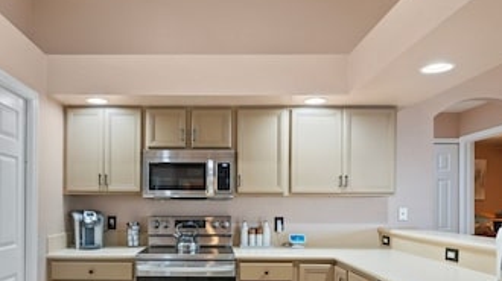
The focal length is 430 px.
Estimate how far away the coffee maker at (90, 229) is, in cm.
354.5
